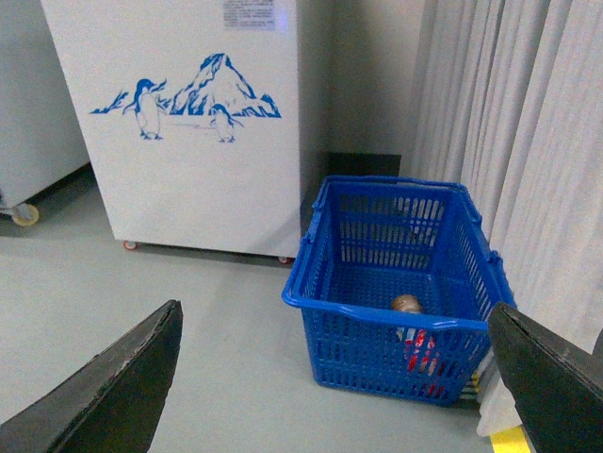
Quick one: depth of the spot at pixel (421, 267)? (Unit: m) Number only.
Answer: 0.915
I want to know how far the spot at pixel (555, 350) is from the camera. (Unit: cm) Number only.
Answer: 7.9
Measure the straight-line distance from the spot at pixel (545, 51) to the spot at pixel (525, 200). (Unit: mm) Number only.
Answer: 192
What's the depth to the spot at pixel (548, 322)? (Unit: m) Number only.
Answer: 0.479
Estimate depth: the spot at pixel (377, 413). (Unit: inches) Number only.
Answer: 26.2
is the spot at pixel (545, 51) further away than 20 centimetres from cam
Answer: Yes
